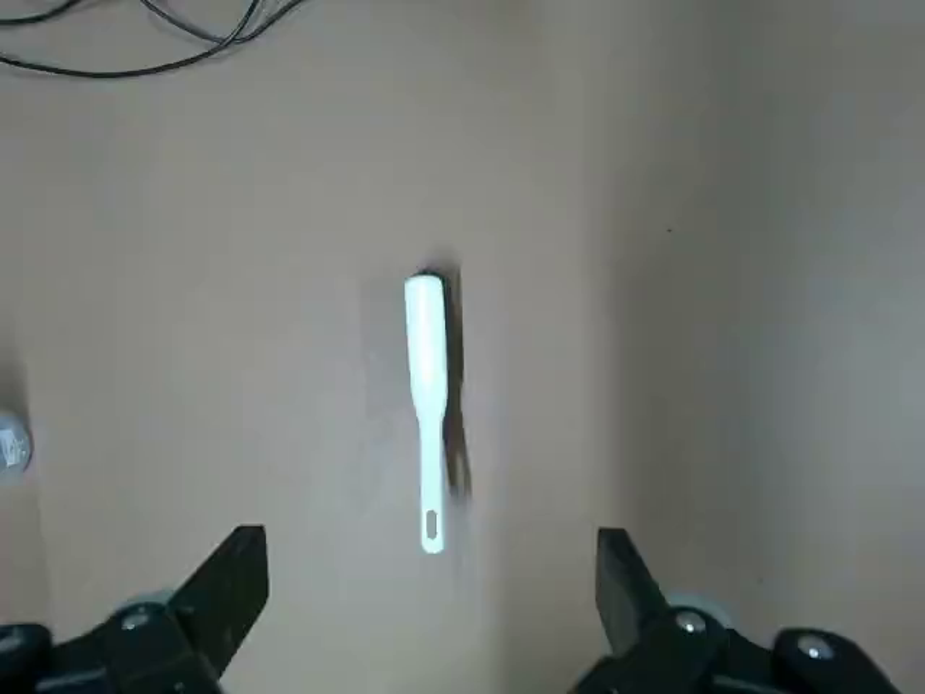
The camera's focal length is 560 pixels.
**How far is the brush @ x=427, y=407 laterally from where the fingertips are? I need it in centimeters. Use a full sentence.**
The left/right displacement of the brush @ x=427, y=407 relative to the tool tip is 3.7 cm to the left.

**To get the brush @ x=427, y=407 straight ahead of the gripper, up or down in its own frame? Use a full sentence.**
In gripper coordinates, the vertical direction toward the brush @ x=427, y=407 is down.

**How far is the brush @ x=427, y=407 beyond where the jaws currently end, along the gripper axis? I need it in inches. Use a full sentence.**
The forward offset of the brush @ x=427, y=407 from the gripper's fingertips along the approach axis is 16.1 in.

